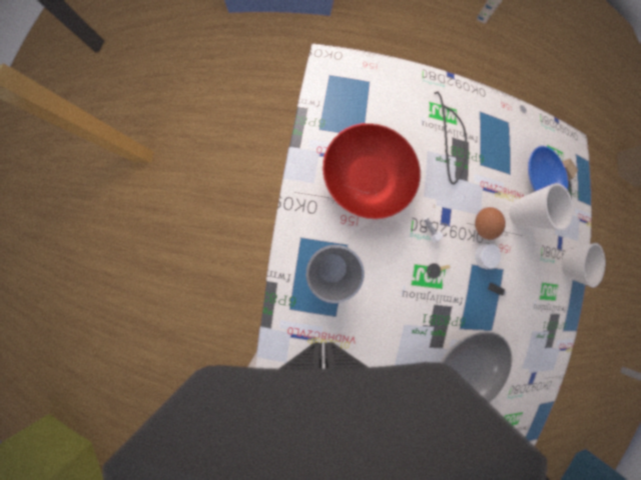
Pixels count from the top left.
How far must the fingertips go to be at the ball at x=490, y=223? Tell me briefly.
About 15.0 inches.
What advance is still needed to bring the fingertips level with point x=365, y=193? Tell me briefly.
Still 11.9 inches.
What's the left-right separation from the fingertips to the bowl at x=372, y=171? Tell me briefly.
About 3.2 inches to the right, I think.
In the direction the fingers point, how far is the bolt at x=433, y=230 ahead of the jaws? Tell me briefly.
11.5 inches or so.
which one closer to gripper, the plug at x=497, y=289 or the key at x=436, y=270? Tell me briefly.
The key is nearer.
From the wrist camera view, how far is the cup at x=335, y=273 from the fingertips? Tell me briefly.
The cup at x=335, y=273 is 11.8 inches away.
